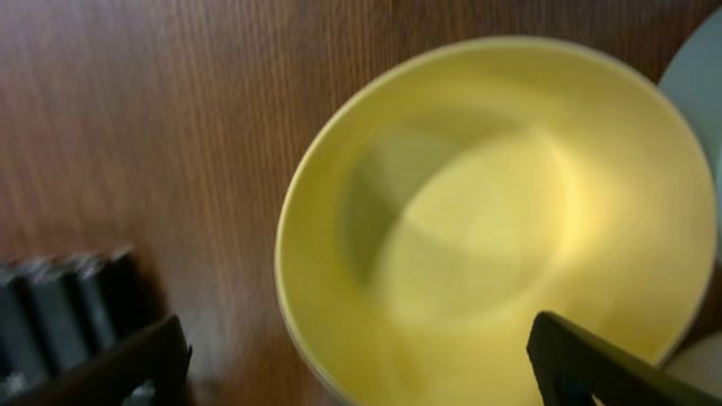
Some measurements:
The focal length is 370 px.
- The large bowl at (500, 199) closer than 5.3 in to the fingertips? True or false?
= true
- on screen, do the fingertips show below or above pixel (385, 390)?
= above
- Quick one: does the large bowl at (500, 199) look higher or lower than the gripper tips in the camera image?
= higher
